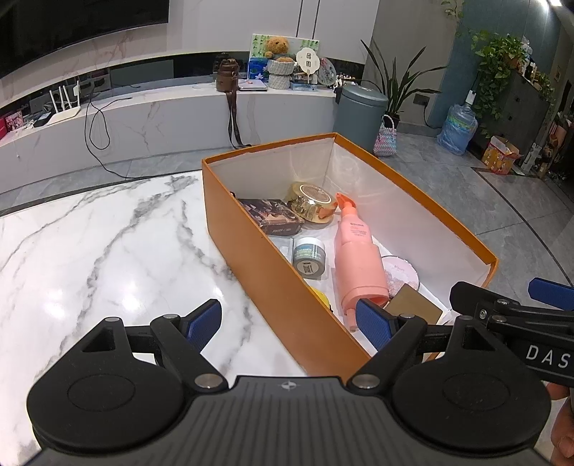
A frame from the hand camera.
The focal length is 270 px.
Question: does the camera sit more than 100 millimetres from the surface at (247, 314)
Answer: Yes.

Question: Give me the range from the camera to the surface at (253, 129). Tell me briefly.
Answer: Its depth is about 1303 millimetres.

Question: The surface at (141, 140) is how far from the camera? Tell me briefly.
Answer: About 1126 millimetres.

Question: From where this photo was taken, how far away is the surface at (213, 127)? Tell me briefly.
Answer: The depth is 1222 millimetres.

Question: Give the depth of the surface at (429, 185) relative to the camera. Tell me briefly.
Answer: Its depth is about 1367 millimetres.

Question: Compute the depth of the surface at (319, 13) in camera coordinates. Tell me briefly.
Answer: Roughly 1091 millimetres.

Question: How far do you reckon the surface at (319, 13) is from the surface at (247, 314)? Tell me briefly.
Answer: Close to 1585 millimetres.

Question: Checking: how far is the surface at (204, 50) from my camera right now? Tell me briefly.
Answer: I'd say 1112 millimetres.

